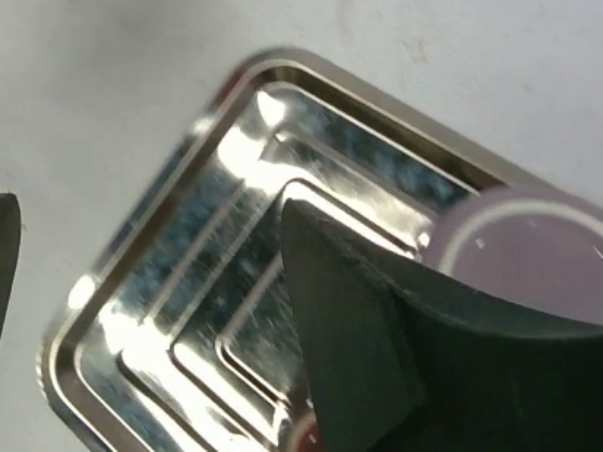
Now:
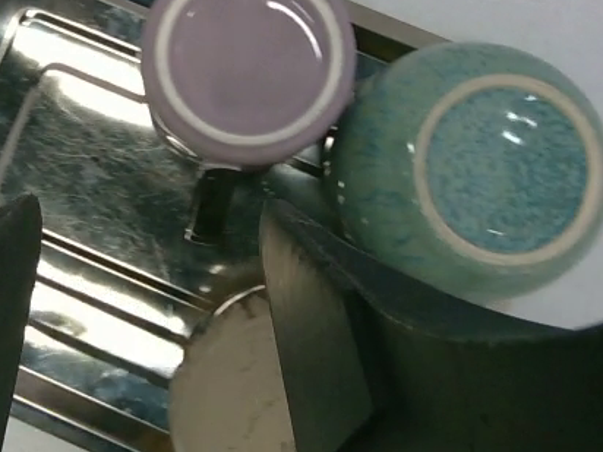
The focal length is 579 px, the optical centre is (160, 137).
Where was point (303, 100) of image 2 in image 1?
hidden
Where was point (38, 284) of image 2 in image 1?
[253, 439]
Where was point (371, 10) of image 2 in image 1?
out of view
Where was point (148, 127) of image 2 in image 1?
hidden
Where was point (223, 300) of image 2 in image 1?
out of view
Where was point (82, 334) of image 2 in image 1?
out of view
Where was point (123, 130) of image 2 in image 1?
hidden
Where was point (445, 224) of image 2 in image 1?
out of view
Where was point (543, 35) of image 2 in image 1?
out of view
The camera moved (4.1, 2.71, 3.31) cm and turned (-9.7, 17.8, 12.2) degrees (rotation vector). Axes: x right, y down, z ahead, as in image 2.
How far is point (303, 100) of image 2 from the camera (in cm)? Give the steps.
In image 1: hidden, so can't triangulate
Depth by eye ≈ 21.3 cm
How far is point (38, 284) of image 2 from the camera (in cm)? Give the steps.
In image 1: (253, 439)
Lens distortion: small
Corrected for the turn = (253, 439) rotated by (9.7, -17.8, -12.2) degrees = (120, 315)
Disparity in x = 120 - 38 = 82 px
Pixels from centre = 120 - 160 = -40 px
Depth = (focal length · move right - pixels from centre · move ahead) / disparity = (579 · 4.1 - (-40) · 3.31) / 82 = (2373.9 - (-132.4)) / 82 = 2506.3 / 82 = 30.6 cm
